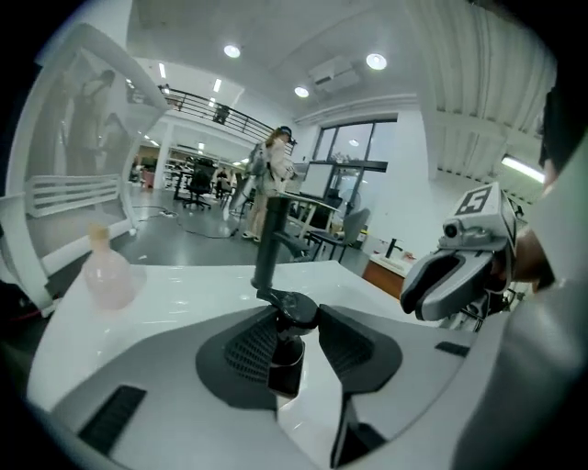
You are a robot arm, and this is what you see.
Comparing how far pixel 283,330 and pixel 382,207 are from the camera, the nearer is pixel 283,330.
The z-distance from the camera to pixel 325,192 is 1.49 m.
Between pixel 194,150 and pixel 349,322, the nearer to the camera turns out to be pixel 349,322.
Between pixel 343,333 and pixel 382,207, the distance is 4.16 m.
